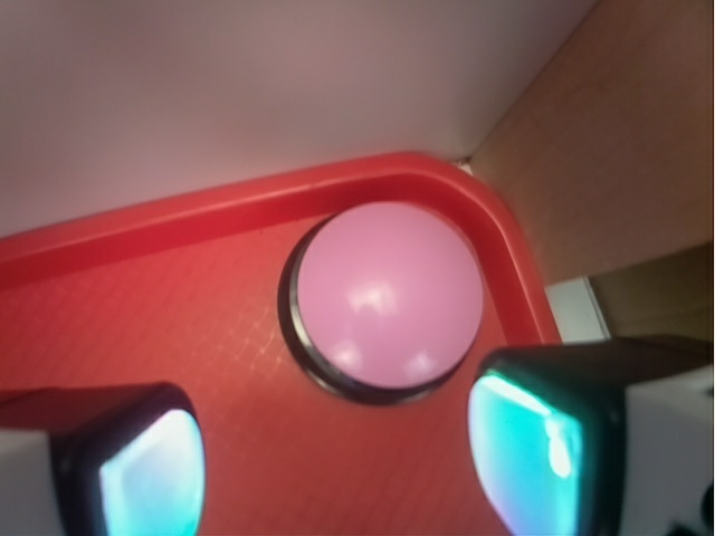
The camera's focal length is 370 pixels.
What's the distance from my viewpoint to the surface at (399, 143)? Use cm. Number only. 17.2
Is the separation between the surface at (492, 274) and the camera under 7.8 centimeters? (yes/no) No
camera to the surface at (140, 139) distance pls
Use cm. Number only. 12.4
